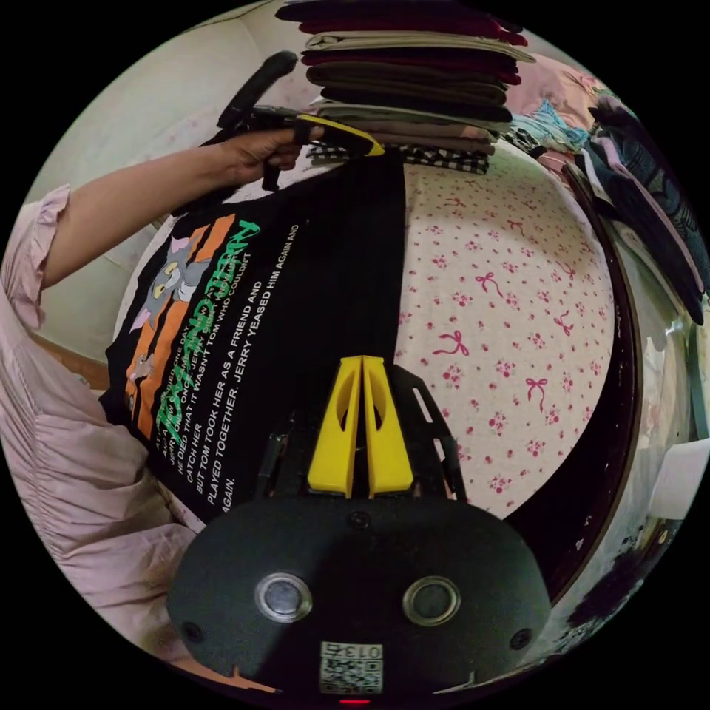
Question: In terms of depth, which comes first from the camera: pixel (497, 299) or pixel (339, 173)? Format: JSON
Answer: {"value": "pixel (497, 299)"}

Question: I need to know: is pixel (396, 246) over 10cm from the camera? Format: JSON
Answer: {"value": true}

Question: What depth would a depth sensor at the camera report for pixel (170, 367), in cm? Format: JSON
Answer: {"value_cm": 25.2}

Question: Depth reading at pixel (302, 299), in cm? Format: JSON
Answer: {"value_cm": 22.7}

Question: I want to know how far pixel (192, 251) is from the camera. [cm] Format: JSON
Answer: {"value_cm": 33.8}

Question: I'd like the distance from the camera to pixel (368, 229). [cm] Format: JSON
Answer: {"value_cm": 23.8}

